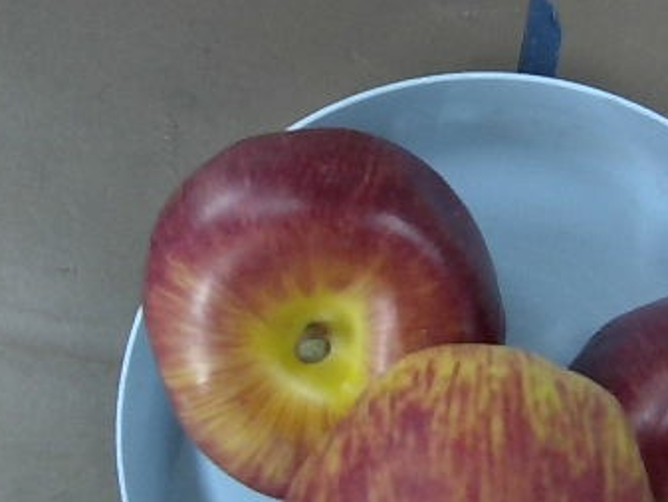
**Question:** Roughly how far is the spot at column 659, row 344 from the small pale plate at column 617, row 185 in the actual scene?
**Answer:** Around 5.6 centimeters

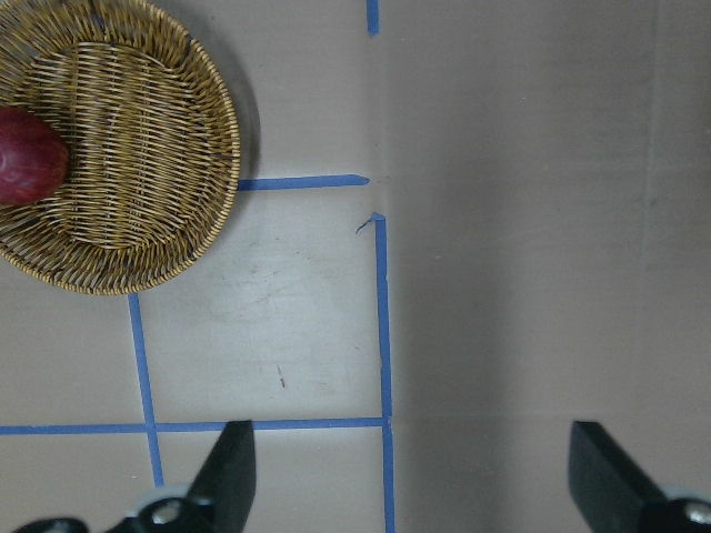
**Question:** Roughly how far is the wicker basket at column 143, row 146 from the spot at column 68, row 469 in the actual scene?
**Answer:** Around 34.8 centimeters

